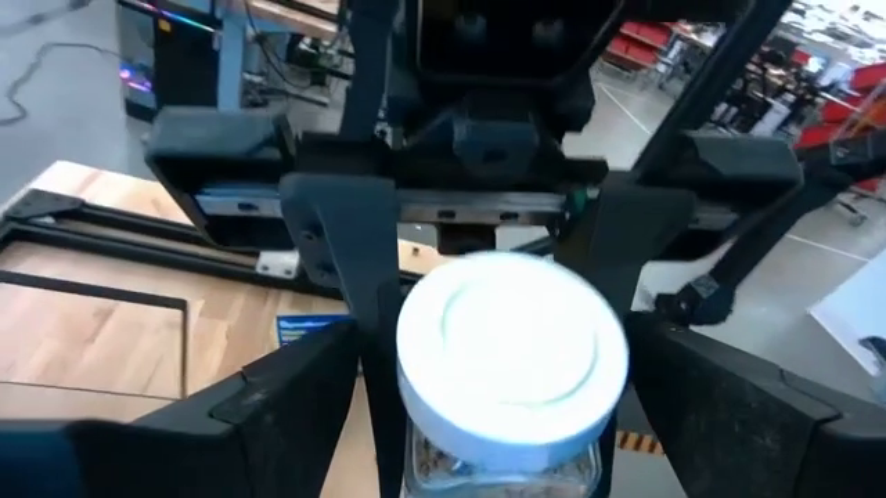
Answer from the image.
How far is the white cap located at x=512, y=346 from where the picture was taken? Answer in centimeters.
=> 8.6 centimeters
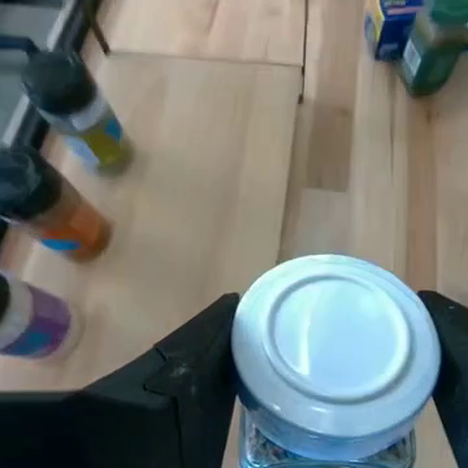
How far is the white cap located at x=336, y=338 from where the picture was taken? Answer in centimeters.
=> 8.7 centimeters
